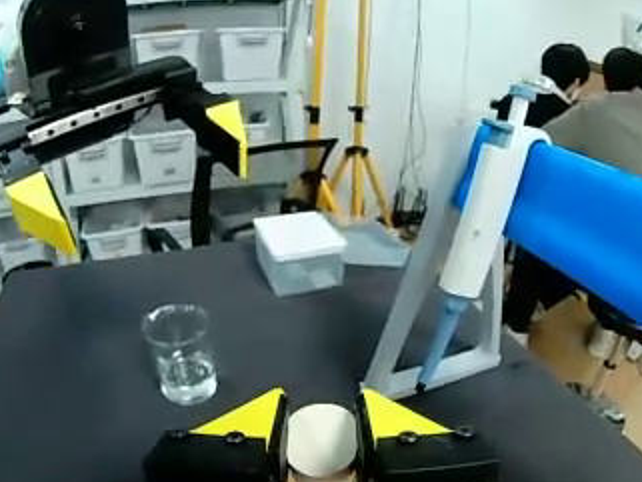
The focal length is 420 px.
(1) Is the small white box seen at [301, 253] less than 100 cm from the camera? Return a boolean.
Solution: True
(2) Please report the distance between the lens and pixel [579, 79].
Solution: 138 cm.
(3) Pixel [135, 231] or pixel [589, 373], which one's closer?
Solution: Pixel [589, 373].
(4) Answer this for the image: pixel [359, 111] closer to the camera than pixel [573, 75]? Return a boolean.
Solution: False
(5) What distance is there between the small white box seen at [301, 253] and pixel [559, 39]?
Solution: 335 cm.
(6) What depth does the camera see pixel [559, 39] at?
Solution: 273 cm.
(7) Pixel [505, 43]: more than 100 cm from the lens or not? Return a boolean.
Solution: True
